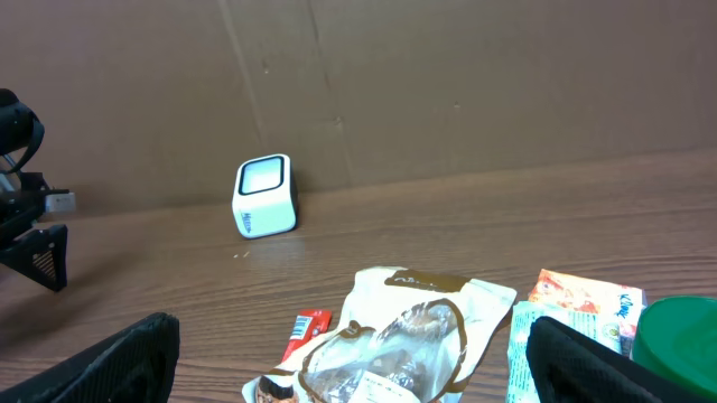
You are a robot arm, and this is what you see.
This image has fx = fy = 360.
With the gripper opened to 0.2 m, will the scanner fit between the fingers? Answer yes or no.
=> yes
Looking at this photo, what's the depth of the scanner? Tell me briefly.
=> About 0.532 m.
Checking: how far is the pouch from my camera right now? Tell me briefly.
=> About 0.300 m.
